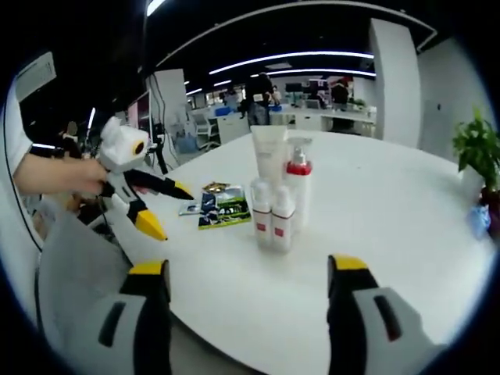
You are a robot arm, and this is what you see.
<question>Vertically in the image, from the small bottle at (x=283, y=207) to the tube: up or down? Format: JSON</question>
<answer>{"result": "up"}</answer>
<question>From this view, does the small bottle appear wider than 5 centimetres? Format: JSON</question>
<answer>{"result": false}</answer>
